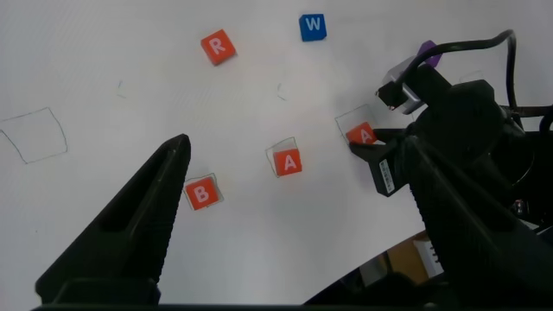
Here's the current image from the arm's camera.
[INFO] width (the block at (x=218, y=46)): 3.1cm
